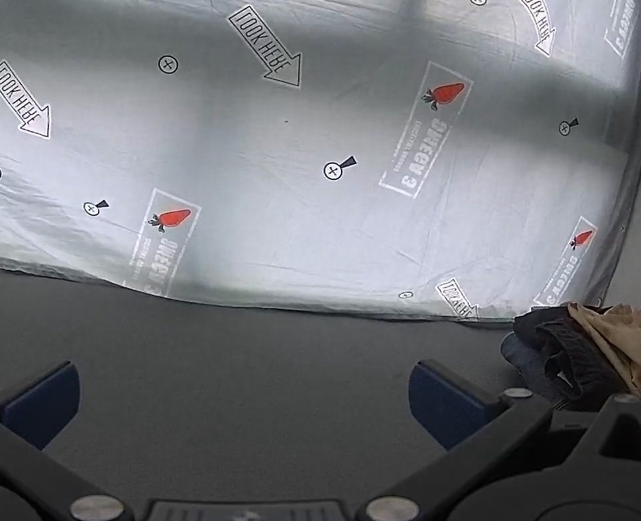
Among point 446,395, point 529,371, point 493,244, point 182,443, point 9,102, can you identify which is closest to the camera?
point 446,395

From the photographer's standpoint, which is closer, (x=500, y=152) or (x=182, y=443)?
(x=182, y=443)

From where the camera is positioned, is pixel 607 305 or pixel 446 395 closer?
pixel 446 395

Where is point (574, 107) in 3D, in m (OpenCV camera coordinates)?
(0.480, -0.270, 0.814)

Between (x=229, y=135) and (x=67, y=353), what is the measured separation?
39.9 cm

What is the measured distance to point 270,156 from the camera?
746mm

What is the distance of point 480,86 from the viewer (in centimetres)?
75.6

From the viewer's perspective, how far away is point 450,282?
92.6 cm

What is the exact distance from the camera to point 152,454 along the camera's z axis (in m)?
0.511

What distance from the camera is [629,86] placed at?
819 mm

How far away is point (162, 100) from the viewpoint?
2.259 feet

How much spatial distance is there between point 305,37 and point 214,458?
584 millimetres

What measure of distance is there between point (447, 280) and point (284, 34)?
20.59 inches

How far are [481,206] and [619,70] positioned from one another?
1.338 ft

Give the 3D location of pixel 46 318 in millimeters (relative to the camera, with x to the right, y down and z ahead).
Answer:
(-423, 95, 697)

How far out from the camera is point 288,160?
2.471 feet

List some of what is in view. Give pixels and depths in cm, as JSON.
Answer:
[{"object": "dark table", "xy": [232, 348], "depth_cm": 74.5}, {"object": "printed sheet", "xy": [232, 39], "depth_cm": 67.3}, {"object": "beige garment", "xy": [628, 348], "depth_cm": 70.2}]

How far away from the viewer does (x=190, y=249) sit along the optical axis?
0.799 metres
